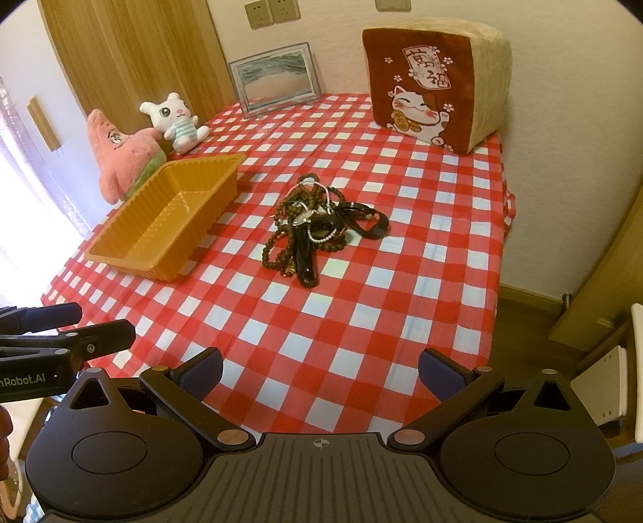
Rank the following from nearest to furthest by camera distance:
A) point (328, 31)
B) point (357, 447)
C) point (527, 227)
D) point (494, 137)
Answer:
1. point (357, 447)
2. point (494, 137)
3. point (328, 31)
4. point (527, 227)

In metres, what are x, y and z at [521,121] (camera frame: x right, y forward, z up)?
(0.518, 0.566, 0.405)

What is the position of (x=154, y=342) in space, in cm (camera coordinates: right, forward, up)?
(-21.6, 34.1, -8.4)

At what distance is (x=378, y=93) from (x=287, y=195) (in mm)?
293

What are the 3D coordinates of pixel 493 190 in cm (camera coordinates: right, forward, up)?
(26.8, 39.6, 13.6)

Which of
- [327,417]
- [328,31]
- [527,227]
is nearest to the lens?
[327,417]

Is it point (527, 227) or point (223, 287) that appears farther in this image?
point (527, 227)

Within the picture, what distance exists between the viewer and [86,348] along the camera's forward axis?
12.3 centimetres

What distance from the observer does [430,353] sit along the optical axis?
0.122 metres

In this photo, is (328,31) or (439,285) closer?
(439,285)

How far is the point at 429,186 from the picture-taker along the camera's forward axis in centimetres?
42.7

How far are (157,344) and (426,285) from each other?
337 mm

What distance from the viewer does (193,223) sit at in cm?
40.5

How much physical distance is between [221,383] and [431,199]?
0.371 metres

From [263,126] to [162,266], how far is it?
0.500 m

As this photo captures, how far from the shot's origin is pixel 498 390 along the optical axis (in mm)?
74

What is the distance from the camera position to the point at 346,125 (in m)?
0.604

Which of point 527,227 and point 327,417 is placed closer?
point 327,417

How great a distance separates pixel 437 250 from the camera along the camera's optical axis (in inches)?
13.84

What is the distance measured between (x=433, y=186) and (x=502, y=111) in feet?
0.926

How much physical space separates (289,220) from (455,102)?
13.35 inches

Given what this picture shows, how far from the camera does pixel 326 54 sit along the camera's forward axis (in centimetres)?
66.0

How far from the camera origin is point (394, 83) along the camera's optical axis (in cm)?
46.8
